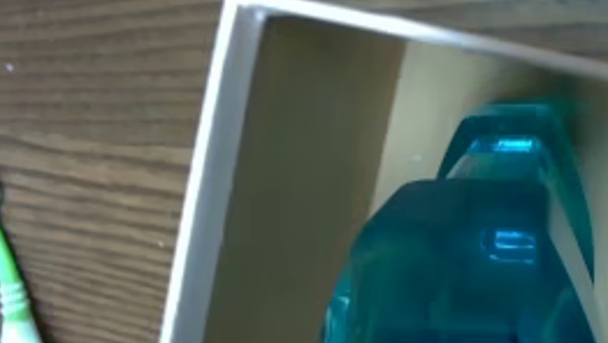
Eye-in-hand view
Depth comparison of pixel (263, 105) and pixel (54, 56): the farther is pixel (54, 56).
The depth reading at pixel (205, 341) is 15.0 cm.
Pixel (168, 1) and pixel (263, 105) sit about 12.3 cm from each other.
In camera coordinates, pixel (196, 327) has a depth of 14.6 cm.
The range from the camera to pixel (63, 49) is 27.2 cm.
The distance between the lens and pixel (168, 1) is 25.5 cm.
